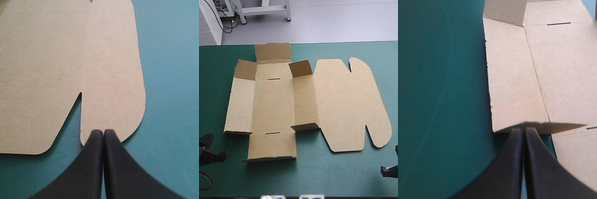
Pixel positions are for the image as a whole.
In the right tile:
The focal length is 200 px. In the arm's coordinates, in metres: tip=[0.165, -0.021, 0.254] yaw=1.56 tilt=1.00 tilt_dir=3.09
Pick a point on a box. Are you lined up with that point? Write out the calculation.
Box: pixel (578, 70)
Spot straight below the gripper: (517, 198)
Offset right in the picture ≈ 0.123 m
Offset up in the picture ≈ 0.224 m
Picture right, in the arm's axes = (cos(yaw), sin(yaw)) = (cos(1.56), sin(1.56)) = (0.011, 1.000)
Picture up, in the arm's axes = (-sin(yaw), cos(yaw)) = (-1.000, 0.011)
Move = offset right · picture right + offset up · picture up = 0.123 · (0.011, 1.000) + 0.224 · (-1.000, 0.011) = (-0.223, 0.125) m
Goal = tip + move = (0.165, -0.021) + (-0.223, 0.125) = (-0.058, 0.104) m
Distance to move = √((-0.223)² + 0.125²) = 0.256 m
Lined up (within 0.02 m)? 0.256 ≥ 0.02, so no
